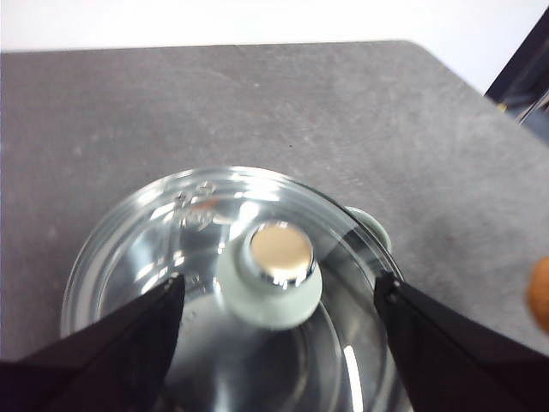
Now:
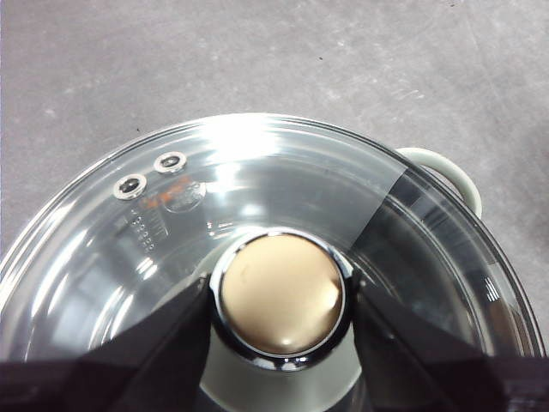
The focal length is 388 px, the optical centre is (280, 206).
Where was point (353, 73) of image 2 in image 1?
[314, 160]
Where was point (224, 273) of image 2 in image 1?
[256, 235]
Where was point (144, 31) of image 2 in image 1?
[159, 104]
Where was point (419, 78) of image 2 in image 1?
[360, 171]
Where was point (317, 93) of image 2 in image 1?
[286, 170]
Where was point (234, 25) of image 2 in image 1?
[228, 112]
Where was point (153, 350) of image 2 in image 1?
on the gripper
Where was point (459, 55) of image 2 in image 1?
[389, 160]
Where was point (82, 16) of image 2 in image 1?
[110, 85]
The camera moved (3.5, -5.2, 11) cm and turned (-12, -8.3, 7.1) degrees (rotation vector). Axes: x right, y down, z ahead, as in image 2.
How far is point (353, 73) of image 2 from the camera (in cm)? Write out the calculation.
In image 1: (314, 160)
Lens distortion: small
With the camera's turn undone = (314, 160) rotated by (12, 8.3, -7.1) degrees = (363, 64)
Parallax in x = 363 − 353 = 10 px
Pixels from centre = 363 − 280 = 83 px
Depth = (focal length × move right − pixels from centre × move ahead) ÷ parallax = (388 × 3.5 − 83 × 11) ÷ 10 = (1358 − 913) ÷ 10 = 445 ÷ 10 = 44.5 cm
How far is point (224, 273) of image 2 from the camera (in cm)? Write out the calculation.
In image 1: (256, 235)
Lens distortion: small
With the camera's turn undone = (256, 235) rotated by (12, 8.3, -7.1) degrees = (311, 153)
Parallax in y = 153 − 273 = -120 px
Pixels from centre = 153 − 206 = -53 px
Depth = (focal length × move down − pixels from centre × move ahead) ÷ parallax = (388 × (-5.2) − (-53) × 11) ÷ (-120) = (-2017.6 − (-583)) ÷ (-120) = -1434.6 ÷ (-120) = 12.0 cm
